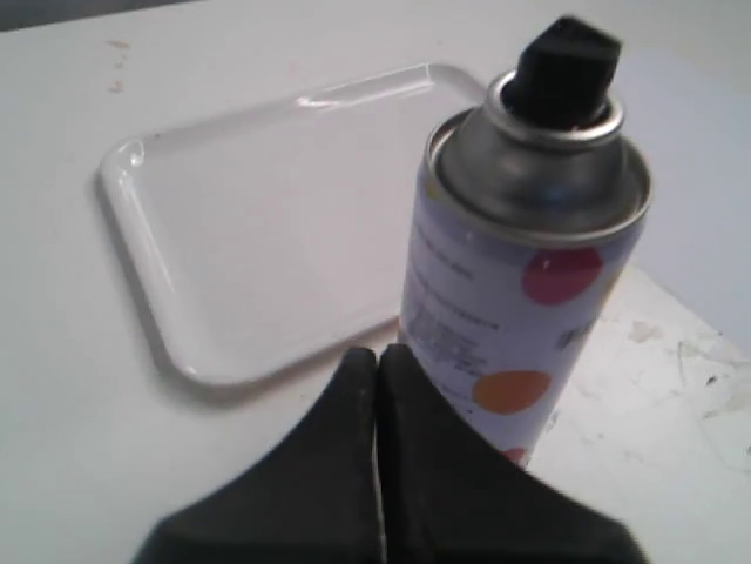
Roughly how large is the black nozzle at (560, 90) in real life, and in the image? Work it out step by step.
Actual span ≈ 2.4 cm
Edges: (543, 126), (592, 27)
Span in the image = √((592 − 543)² + (126 − 27)²) = 110 px
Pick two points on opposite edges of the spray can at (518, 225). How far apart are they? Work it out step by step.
Actual span ≈ 5.6 cm
Edges: (418, 176), (617, 275)
Span in the image = √((617 − 418)² + (275 − 176)²) = 222 px
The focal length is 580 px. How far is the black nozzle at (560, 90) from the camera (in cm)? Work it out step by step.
Depth = focal length × actual span / span in the image = 580 × 2.4 / 110 = 12.7 cm
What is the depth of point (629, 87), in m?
0.436
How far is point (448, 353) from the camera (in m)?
0.167
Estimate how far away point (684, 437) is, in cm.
24.1
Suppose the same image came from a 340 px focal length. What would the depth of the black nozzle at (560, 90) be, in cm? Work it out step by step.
Depth = focal length × actual span / span in the image = 340 × 2.4 / 110 = 7.4 cm
